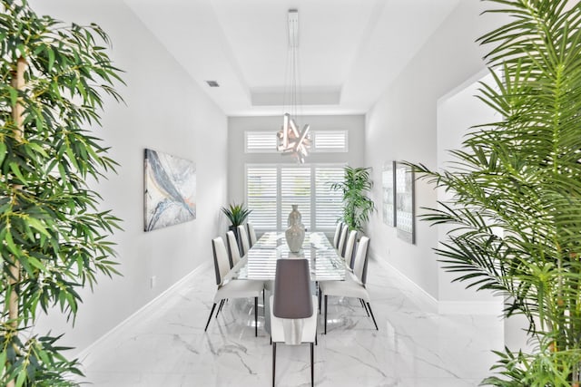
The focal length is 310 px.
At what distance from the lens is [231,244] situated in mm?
3527

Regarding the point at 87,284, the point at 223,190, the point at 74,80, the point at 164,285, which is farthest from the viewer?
the point at 223,190

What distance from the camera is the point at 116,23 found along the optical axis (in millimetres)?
2816

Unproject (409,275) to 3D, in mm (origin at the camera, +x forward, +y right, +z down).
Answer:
(4297, 1664, 1139)

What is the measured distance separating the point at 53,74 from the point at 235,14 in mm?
2788

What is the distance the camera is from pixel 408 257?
171 inches

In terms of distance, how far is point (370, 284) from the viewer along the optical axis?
454 centimetres

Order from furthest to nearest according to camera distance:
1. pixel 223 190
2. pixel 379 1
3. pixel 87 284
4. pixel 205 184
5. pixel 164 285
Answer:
pixel 223 190
pixel 205 184
pixel 164 285
pixel 379 1
pixel 87 284

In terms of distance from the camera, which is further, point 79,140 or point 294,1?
point 294,1

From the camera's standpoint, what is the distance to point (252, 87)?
602cm

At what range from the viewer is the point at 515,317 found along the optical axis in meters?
2.27

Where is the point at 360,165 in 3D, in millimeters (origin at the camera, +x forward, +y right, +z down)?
(6984, 1594, -638)

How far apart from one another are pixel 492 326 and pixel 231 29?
4411 mm

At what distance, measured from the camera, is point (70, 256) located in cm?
117

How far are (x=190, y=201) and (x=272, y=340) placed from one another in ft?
9.71

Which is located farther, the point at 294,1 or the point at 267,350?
the point at 294,1

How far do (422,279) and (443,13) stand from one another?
3007 mm

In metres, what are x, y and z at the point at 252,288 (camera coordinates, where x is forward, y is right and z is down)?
(3.00, -0.37, 0.93)

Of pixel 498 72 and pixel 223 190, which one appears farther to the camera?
pixel 223 190

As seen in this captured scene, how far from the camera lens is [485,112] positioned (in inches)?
135

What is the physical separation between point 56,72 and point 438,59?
11.6 feet

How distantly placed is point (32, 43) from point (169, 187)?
9.48ft

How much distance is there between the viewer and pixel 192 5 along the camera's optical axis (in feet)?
9.47
